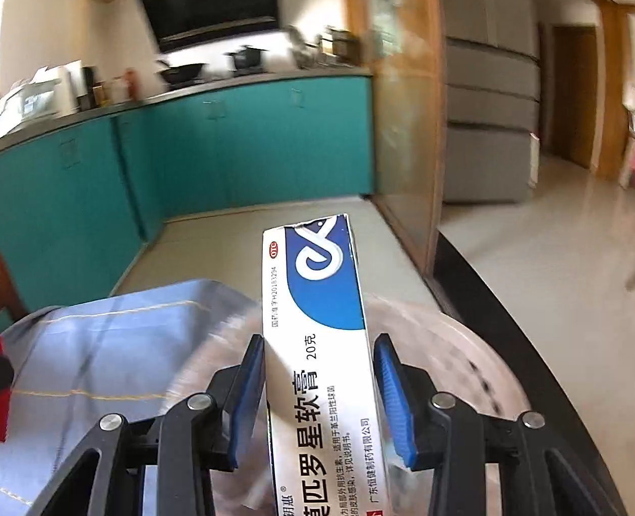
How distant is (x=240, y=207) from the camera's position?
1810 mm

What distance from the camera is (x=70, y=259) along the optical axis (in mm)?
858

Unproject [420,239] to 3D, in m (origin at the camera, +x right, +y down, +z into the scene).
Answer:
(0.403, -0.072, 1.166)

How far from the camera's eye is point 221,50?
1.72 metres

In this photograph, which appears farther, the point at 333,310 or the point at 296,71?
the point at 296,71

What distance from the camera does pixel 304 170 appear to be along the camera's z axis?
173.7 cm

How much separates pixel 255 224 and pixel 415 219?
87.2 cm

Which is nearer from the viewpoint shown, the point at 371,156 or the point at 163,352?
the point at 163,352

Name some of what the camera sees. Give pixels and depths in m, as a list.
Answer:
- white-and-blue ointment box (322, 381): 0.105 m

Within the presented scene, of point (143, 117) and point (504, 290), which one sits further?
point (143, 117)

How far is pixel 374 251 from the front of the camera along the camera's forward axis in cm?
135.6

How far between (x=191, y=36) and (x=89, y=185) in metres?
1.36

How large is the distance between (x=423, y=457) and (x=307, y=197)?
181.6cm

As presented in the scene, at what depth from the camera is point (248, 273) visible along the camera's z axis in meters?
1.28

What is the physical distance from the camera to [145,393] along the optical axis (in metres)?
0.27

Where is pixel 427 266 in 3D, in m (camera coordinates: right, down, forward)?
(0.420, 0.032, 1.137)

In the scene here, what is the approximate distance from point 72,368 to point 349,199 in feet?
5.65

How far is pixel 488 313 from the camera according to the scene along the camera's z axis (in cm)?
93.9
